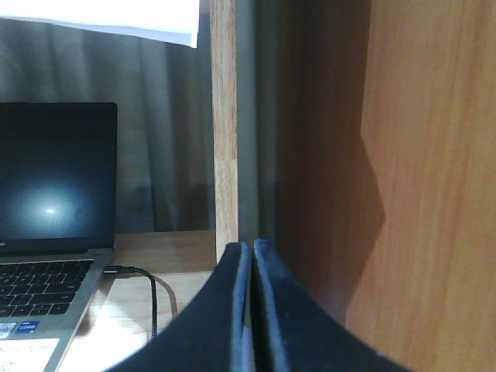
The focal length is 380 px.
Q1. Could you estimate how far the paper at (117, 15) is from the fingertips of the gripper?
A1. 0.152 m

